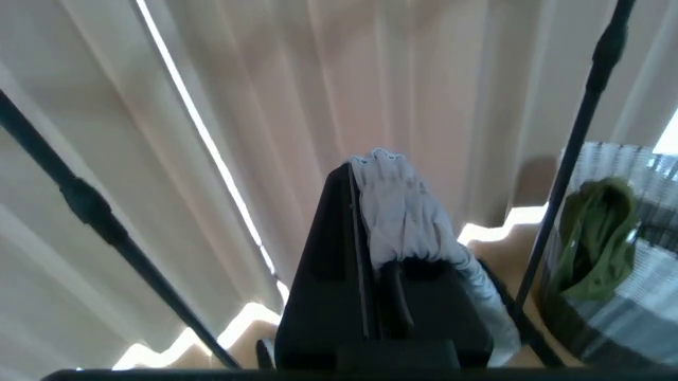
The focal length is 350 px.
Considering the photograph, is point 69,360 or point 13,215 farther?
point 69,360

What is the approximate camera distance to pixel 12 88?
50.6 cm

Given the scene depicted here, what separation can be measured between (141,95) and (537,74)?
2.853ft

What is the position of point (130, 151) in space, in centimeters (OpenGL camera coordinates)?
(-40.2, 8.1, -66.2)

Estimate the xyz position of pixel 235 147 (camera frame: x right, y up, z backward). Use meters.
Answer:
(-0.206, 0.093, -0.697)

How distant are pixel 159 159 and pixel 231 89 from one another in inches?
8.87

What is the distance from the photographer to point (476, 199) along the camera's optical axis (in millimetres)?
1055

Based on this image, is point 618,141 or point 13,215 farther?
point 618,141

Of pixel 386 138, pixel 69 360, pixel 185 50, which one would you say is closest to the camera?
pixel 185 50

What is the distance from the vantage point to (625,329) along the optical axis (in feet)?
2.309

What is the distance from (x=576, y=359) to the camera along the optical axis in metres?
0.862

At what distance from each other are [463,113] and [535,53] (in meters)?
0.206

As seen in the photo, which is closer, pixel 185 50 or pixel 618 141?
pixel 185 50

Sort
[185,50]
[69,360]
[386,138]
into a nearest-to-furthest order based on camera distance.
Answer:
[185,50] < [386,138] < [69,360]

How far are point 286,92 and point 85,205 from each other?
0.398 m

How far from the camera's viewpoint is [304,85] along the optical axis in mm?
660

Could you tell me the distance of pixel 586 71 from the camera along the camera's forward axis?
2.810ft

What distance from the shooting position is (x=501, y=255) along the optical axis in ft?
3.645

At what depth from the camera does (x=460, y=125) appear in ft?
2.759

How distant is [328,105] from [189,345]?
875mm

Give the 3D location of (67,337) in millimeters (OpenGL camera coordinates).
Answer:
(-740, -397, -926)

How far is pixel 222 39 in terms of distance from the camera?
23.00 inches

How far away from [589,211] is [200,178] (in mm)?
750
